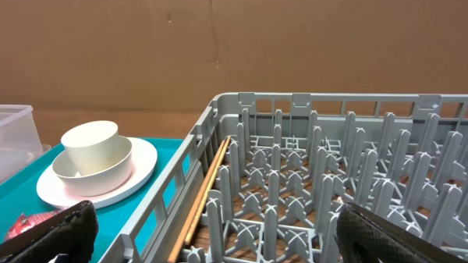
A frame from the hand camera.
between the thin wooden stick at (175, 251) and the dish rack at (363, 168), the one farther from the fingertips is the dish rack.
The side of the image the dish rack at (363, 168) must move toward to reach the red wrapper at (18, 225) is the left.
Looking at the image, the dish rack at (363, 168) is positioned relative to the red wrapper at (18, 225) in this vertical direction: up.
